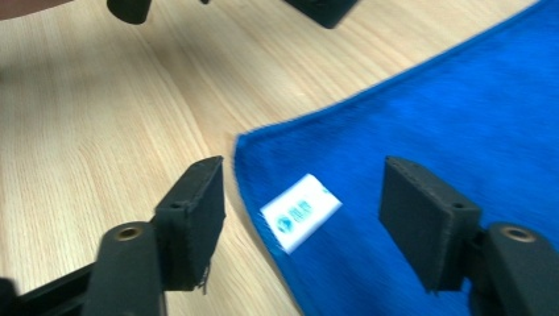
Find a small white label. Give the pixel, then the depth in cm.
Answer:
[299, 212], 13.7 cm

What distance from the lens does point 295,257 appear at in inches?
4.98

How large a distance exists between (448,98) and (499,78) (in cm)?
3.8

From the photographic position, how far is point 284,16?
22.7cm

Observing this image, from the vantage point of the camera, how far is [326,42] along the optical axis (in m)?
0.21

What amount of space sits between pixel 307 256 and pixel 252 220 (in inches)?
1.19

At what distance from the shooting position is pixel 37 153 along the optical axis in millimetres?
167

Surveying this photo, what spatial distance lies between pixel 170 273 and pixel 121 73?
0.18 m

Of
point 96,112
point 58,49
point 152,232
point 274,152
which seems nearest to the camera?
point 152,232

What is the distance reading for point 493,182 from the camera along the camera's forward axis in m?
0.14

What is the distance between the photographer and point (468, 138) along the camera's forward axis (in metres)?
0.15

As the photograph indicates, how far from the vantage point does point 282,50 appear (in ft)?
0.67

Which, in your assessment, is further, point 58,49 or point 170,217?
point 58,49

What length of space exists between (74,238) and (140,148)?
5.6cm

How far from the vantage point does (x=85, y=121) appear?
7.04 inches

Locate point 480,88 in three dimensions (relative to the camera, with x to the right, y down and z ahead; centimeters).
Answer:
(12.2, -4.2, 17.2)

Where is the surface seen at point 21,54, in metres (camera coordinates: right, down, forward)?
(-0.197, -0.079, 0.218)

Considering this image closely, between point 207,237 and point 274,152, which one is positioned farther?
point 274,152
